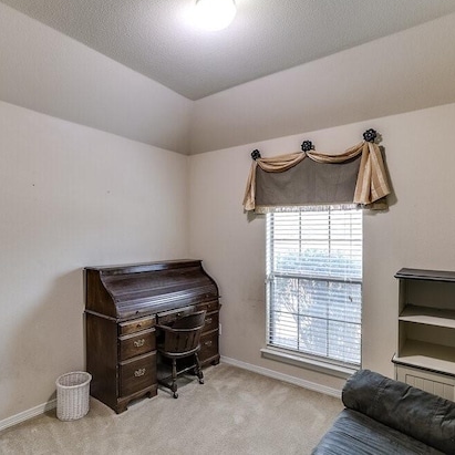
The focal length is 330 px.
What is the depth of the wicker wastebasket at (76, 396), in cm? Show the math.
Opposite edges: (72, 371), (72, 420)
Physical size ~ 38.9 cm
Size in pixels = 420 - 371 = 49 px
Depth = focal length * physical size / size in pixels = 330 * 38.9 / 49 = 262.0 cm
